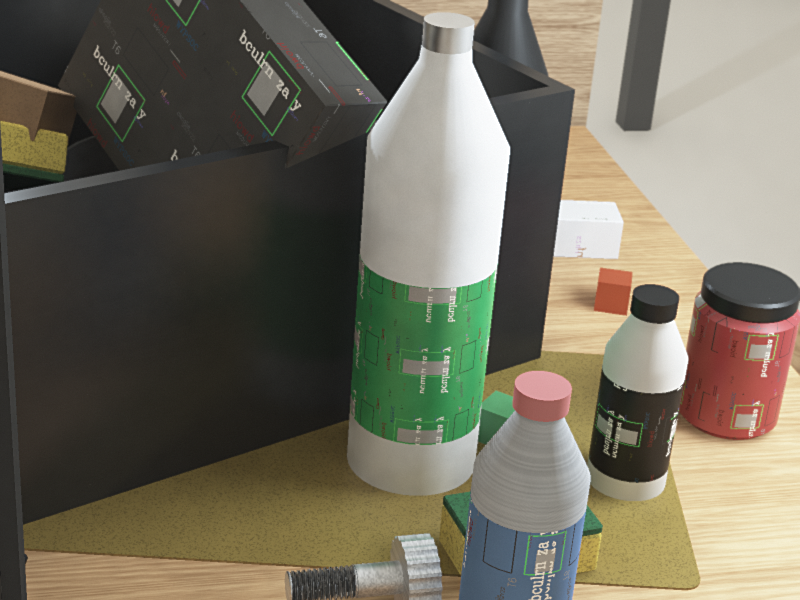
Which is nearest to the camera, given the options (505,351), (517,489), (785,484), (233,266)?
(517,489)

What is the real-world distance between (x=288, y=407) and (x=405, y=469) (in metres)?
0.099

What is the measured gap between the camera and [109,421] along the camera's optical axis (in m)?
0.961

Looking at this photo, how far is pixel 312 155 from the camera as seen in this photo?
3.174ft

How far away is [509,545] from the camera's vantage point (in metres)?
0.815

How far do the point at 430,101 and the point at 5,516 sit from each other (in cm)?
36.7

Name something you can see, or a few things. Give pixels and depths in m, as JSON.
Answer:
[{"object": "jar", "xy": [740, 350], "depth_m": 1.064}, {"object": "bolt", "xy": [377, 579], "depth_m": 0.887}]

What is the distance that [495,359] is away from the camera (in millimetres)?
1156

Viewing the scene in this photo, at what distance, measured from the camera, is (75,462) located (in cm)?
95.9

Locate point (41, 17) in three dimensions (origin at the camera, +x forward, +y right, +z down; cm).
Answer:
(124.3, -29.1, -22.9)

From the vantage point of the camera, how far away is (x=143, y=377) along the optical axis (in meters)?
0.963

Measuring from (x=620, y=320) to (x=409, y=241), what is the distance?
1.226 ft

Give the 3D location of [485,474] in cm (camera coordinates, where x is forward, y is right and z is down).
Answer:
(81.5, 4.5, 9.3)

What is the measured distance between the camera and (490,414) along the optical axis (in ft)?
3.479

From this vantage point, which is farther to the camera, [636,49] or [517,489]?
[636,49]

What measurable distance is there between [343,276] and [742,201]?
2127 mm

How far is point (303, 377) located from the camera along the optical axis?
104.5 centimetres

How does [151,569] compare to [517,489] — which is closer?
[517,489]
